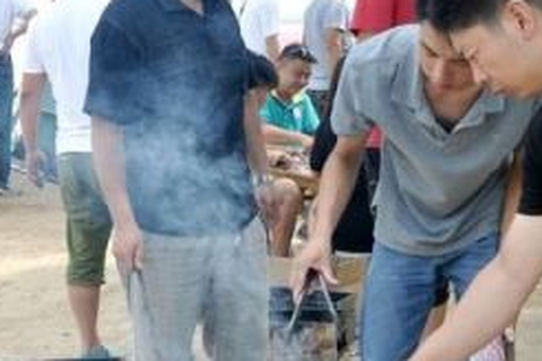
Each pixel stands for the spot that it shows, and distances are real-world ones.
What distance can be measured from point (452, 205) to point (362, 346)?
1.98 ft

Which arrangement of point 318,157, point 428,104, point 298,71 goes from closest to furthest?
point 428,104
point 318,157
point 298,71

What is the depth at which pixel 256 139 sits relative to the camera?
485cm

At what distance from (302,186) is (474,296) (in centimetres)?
499

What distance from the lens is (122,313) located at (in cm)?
780

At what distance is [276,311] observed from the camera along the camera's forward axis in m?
6.91

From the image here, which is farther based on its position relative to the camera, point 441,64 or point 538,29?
point 441,64

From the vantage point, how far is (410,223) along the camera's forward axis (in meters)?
3.91

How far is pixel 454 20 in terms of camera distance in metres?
2.68

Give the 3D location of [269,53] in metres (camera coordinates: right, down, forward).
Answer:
(-0.01, -1.18, 10.86)

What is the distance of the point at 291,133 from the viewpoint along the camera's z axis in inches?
348

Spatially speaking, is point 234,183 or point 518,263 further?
point 234,183

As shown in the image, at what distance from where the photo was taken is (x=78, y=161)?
609 centimetres

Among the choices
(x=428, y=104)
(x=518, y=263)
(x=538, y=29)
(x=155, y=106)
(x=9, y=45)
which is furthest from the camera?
(x=9, y=45)

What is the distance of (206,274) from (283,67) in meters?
4.86

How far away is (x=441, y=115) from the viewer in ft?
12.4

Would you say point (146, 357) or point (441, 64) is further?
point (146, 357)

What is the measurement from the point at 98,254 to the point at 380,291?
2.58 metres

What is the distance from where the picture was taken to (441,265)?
3.94 m

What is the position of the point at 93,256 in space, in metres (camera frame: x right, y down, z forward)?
(-0.95, 0.41, 6.16)

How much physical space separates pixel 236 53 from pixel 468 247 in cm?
124

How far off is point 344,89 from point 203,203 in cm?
86

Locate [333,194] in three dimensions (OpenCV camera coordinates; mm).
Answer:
(223, 51, 4069)
